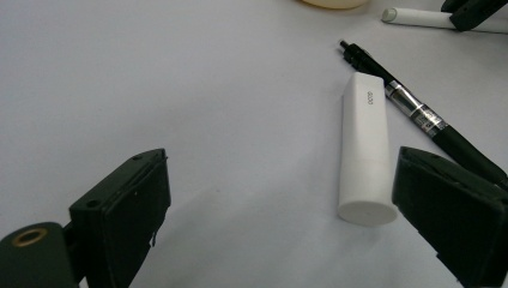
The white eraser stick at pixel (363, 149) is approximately 2.2 centimetres in width.
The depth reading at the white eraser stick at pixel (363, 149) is 12.5 centimetres.
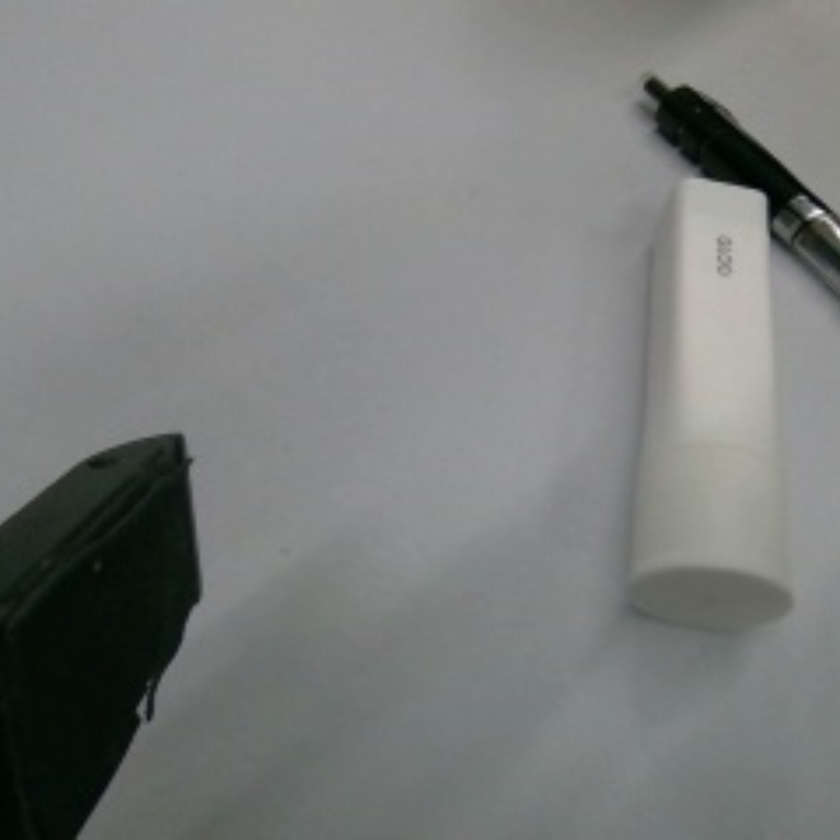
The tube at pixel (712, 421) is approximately 2.1 centimetres in width.
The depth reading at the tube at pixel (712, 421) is 12.5 centimetres.
